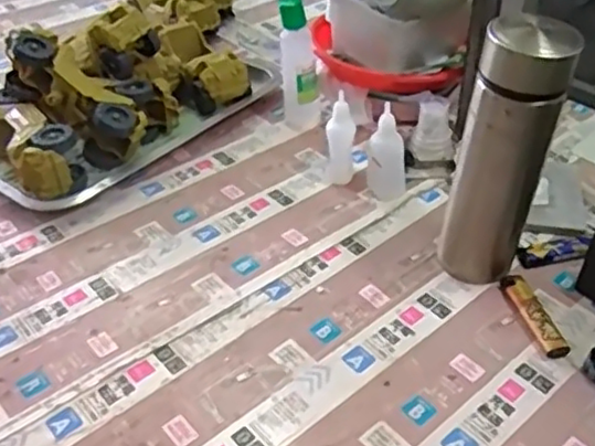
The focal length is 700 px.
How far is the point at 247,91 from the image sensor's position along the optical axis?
0.80 m

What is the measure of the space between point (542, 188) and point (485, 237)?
13.9 cm

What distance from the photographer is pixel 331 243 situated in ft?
2.02

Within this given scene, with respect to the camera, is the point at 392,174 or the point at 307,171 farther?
the point at 307,171

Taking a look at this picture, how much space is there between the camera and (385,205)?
2.168 feet

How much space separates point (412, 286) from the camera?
22.85 inches

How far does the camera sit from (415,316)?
0.56 m

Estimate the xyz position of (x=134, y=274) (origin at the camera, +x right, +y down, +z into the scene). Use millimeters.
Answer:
(-139, 44, 596)

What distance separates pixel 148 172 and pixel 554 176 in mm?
404

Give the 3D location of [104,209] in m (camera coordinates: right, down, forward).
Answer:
(-0.185, -0.013, 0.673)

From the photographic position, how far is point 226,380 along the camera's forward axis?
1.668ft

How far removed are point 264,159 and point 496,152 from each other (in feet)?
0.95

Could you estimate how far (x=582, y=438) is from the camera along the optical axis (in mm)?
473

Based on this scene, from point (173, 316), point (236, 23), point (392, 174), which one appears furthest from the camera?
point (236, 23)

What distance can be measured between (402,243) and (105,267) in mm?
260

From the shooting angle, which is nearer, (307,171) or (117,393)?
(117,393)

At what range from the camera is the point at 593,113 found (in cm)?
78.7

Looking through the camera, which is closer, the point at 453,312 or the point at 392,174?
the point at 453,312

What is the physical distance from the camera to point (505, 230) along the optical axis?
1.801 ft

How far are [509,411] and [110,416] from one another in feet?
0.92

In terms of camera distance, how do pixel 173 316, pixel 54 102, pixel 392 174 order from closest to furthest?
pixel 173 316, pixel 392 174, pixel 54 102

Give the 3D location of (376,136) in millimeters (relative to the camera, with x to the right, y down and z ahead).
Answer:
(73, -79, 638)

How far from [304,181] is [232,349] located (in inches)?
8.82
